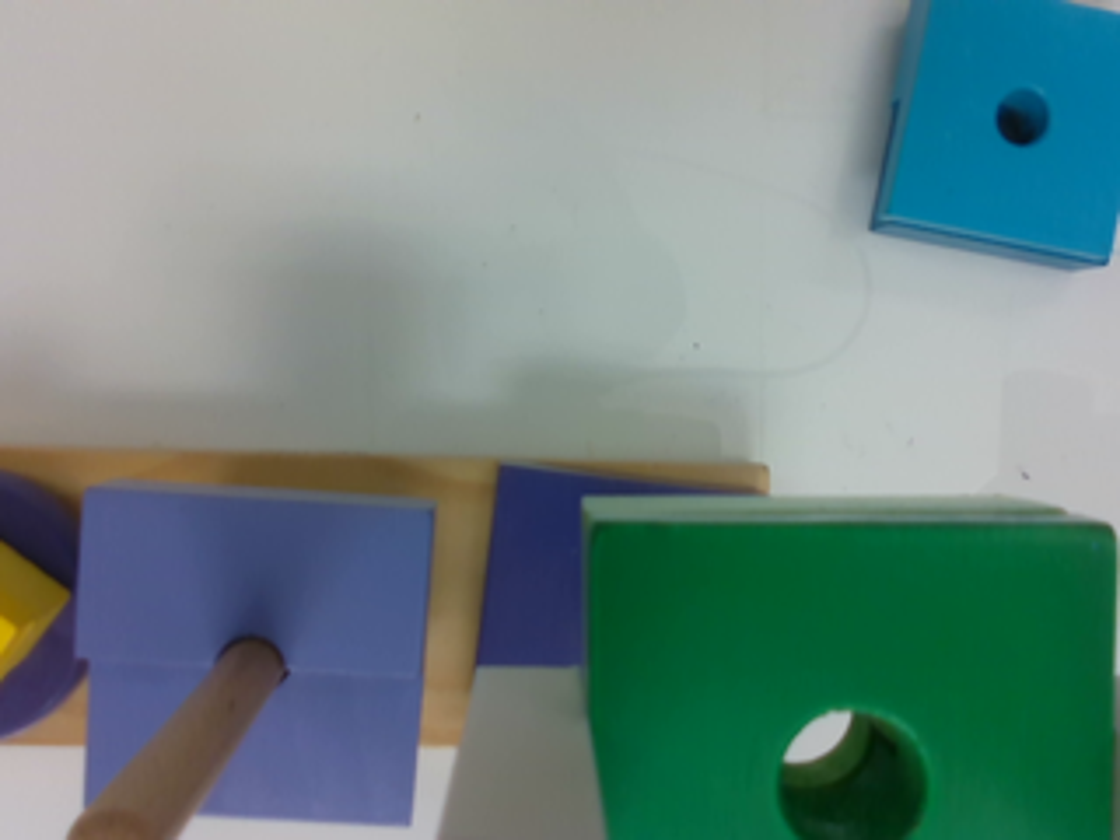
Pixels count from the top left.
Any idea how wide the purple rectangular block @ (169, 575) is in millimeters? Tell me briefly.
I'd say 32 mm.

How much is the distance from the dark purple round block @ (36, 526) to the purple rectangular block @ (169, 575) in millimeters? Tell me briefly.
71 mm or so.

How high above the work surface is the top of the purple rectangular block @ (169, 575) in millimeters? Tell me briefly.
Its top is 89 mm up.

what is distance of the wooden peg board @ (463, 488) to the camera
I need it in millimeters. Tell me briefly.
It's 313 mm away.

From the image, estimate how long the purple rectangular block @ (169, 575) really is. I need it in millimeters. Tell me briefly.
Best guess, 75 mm.

